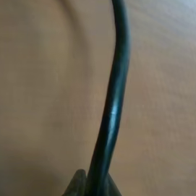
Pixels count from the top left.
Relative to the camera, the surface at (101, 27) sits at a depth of 6.0 in.
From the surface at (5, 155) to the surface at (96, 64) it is 3.9 in.
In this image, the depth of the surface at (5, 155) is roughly 7.0 in.
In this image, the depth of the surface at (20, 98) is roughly 6.7 in.
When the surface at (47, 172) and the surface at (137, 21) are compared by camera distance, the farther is the surface at (47, 172).
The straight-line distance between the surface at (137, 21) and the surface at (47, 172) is 4.9 in.
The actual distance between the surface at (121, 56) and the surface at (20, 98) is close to 3.1 in.
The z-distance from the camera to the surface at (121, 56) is 5.9 in.
